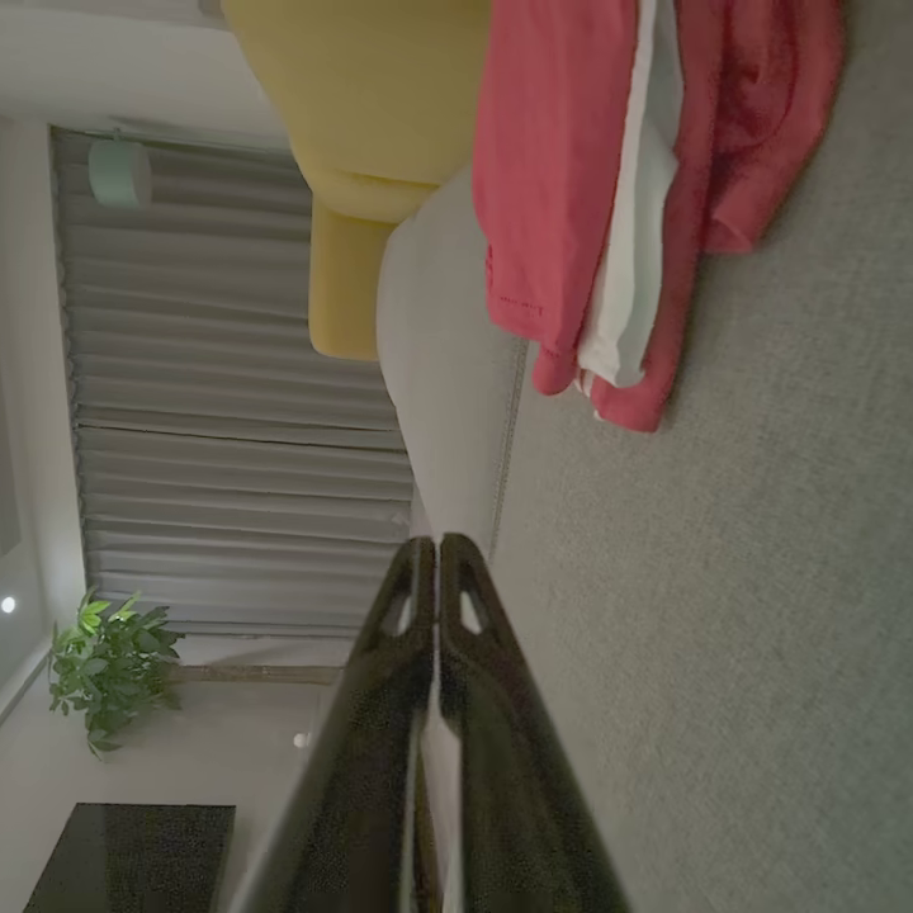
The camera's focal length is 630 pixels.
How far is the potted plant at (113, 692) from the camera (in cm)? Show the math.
True size ≈ 74.4 cm
Opposite edges: (110, 750), (118, 608)
Size in pixels = √((118 − 110)² + (750 − 608)²) = 142 px
Depth = focal length × true size ÷ size in pixels = 630 × 74.4 ÷ 142 = 330.1 cm
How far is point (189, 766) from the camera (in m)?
3.172
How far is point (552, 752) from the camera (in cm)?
6.4
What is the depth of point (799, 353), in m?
0.154
